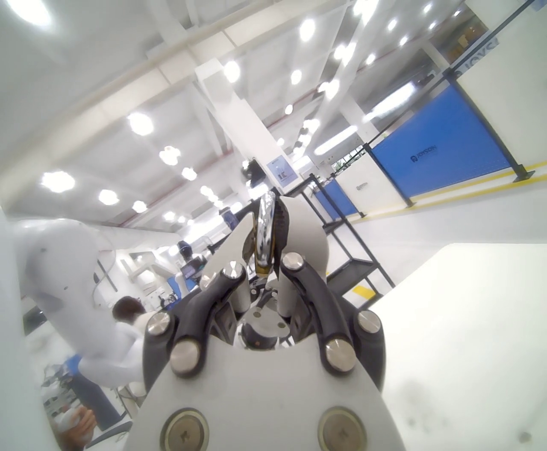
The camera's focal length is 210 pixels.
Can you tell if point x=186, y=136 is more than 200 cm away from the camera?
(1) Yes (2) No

1

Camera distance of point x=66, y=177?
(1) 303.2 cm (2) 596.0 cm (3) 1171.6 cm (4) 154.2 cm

1

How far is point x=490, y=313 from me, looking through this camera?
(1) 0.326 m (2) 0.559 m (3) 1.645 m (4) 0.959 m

1

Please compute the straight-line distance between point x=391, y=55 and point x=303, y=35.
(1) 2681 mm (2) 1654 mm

1

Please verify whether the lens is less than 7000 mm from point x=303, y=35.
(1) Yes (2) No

1

